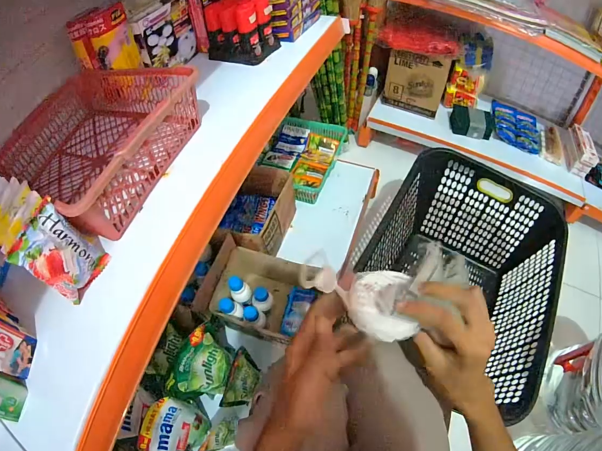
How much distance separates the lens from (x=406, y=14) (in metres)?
1.02

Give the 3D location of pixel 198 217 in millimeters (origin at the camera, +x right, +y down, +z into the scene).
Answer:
(-106, -8, 327)

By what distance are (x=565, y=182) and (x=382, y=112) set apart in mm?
767

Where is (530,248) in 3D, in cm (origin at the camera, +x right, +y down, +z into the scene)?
(63.3, 6.9, 74.6)

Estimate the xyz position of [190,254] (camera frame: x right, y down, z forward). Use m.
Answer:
(-0.114, 0.030, 0.324)

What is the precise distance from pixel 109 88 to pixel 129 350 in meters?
0.39

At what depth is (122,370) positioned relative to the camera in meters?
0.25

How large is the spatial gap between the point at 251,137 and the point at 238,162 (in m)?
0.04

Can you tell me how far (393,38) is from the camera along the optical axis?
0.91 m

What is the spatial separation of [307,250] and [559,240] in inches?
25.57

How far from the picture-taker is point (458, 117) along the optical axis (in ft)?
3.44

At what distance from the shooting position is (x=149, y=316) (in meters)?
0.28

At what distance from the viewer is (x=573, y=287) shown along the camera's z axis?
0.88 m

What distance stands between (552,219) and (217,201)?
78.1cm

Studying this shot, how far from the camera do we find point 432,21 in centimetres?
96.9

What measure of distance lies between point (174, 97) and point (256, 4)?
0.26m

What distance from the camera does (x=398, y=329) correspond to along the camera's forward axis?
0.28 m

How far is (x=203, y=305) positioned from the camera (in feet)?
2.03
